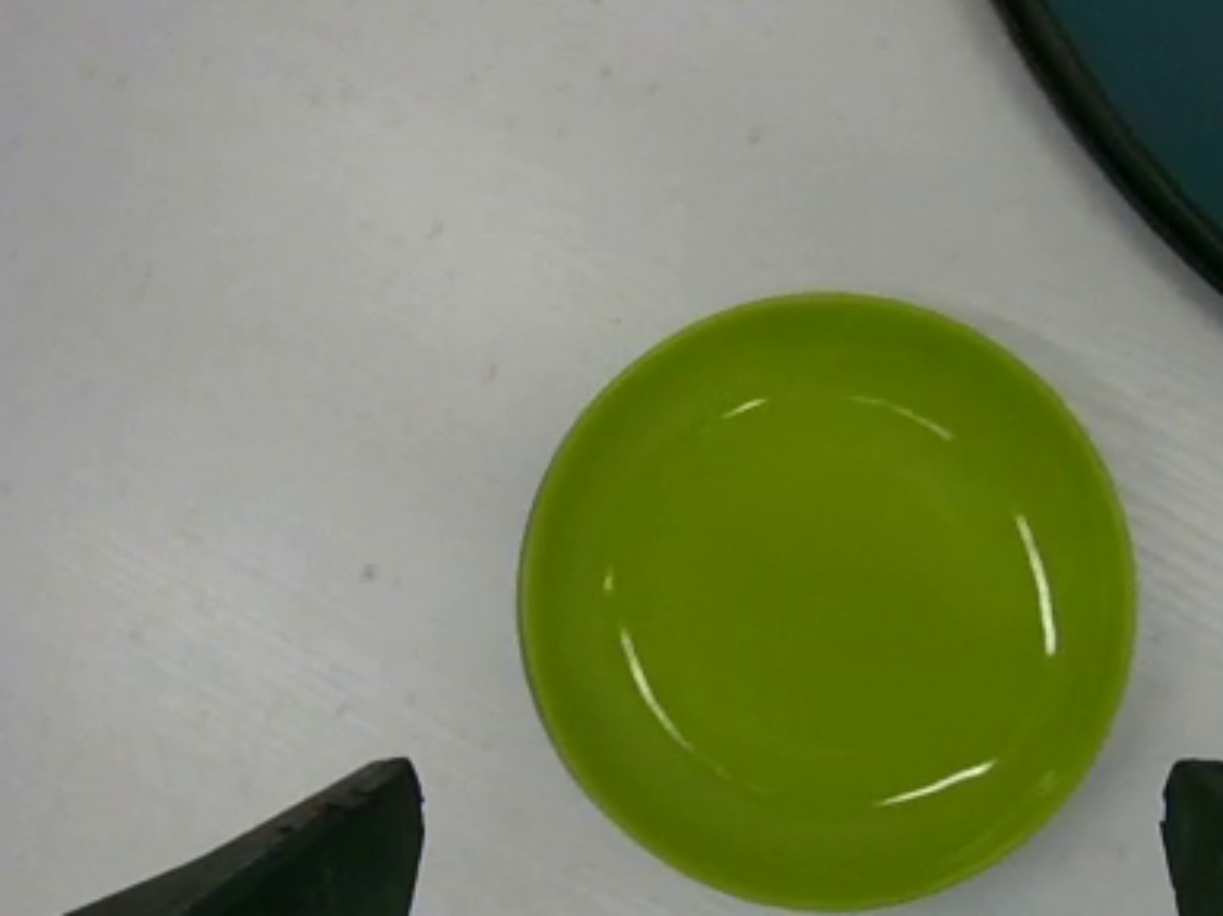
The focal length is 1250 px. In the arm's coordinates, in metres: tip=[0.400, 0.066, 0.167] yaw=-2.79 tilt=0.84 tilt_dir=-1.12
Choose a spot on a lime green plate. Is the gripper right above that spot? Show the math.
Lime green plate: at (831, 591)
Spot straight below the gripper: (865, 687)
Error right in the image ≈ -0.008 m
Error up in the image ≈ 0.024 m
Image right, in the arm's axes = (cos(yaw), sin(yaw)) = (cos(-2.79), sin(-2.79)) = (-0.939, -0.344)
Image up, in the arm's axes = (-sin(yaw), cos(yaw)) = (0.344, -0.939)
Move = error right · image right + error up · image up = -0.008 · (-0.939, -0.344) + 0.024 · (0.344, -0.939) = (0.016, -0.020) m
Target = tip + move = (0.400, 0.066) + (0.016, -0.020) = (0.416, 0.046) m
Length of the move = √(0.016² + (-0.020)²) = 0.026 m
Lined up (within 0.02 m)? 0.026 ≥ 0.02, so no
